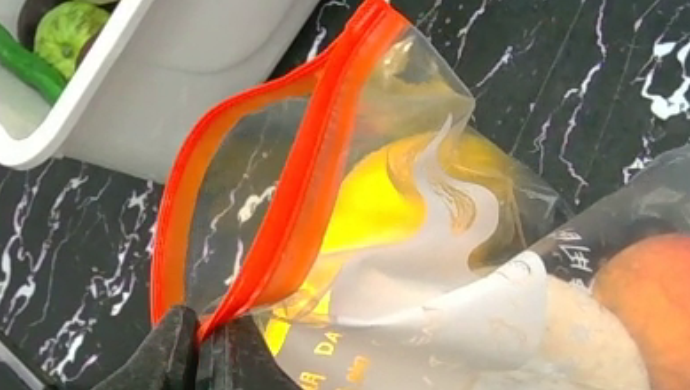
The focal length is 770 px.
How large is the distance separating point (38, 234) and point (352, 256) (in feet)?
1.720

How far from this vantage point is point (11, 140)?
43.1cm

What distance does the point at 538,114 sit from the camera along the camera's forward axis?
421mm

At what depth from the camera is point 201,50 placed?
45.8 cm

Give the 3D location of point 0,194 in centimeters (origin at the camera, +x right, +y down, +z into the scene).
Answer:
(-31.7, -0.1, 67.6)

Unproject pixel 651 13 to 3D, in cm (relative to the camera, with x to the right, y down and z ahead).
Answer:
(14.9, -8.9, 40.5)

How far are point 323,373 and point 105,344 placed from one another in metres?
0.420

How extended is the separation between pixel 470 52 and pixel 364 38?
0.916 feet

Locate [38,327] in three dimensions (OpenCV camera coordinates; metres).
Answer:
(-0.249, 0.107, 0.593)

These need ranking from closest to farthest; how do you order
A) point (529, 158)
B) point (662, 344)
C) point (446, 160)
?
point (446, 160)
point (662, 344)
point (529, 158)

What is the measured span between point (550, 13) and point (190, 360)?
1.180ft

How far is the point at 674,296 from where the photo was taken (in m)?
0.299

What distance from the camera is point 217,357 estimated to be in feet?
0.372

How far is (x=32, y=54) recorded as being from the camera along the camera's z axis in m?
0.565

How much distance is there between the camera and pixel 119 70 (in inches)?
16.54

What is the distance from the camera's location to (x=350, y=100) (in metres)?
0.171

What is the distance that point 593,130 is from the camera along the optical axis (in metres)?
0.402

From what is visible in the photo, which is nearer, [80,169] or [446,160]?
[446,160]

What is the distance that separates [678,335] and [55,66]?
0.452 meters

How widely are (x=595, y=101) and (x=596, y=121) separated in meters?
0.010

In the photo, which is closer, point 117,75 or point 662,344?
point 662,344

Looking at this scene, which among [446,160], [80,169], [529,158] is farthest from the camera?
[80,169]
